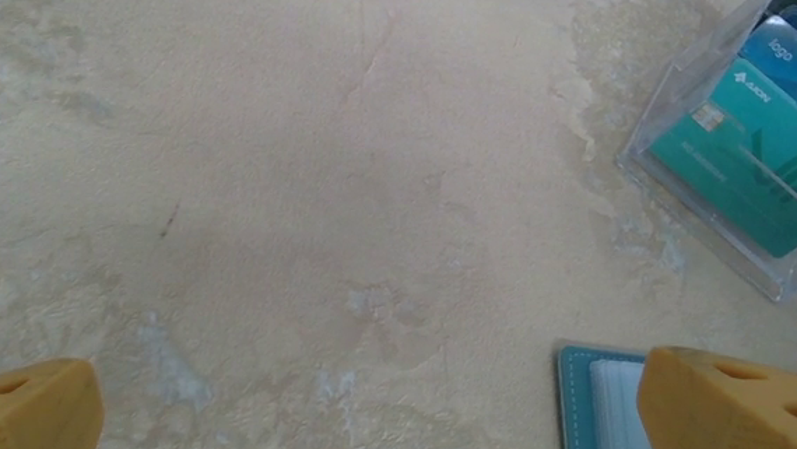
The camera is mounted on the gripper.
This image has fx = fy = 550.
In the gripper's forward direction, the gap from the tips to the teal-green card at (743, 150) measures 16.5 cm.
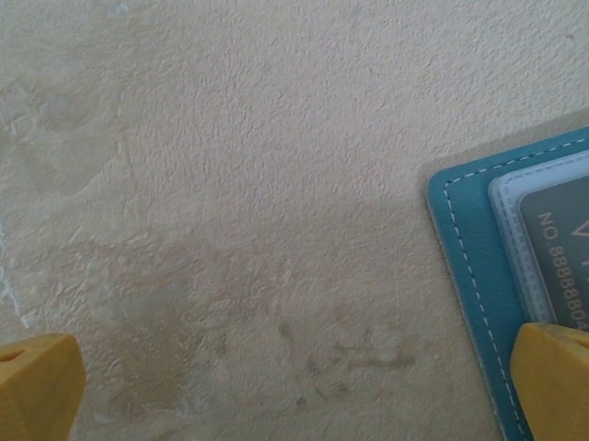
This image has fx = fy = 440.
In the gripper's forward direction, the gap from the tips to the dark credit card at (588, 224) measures 0.8 cm.
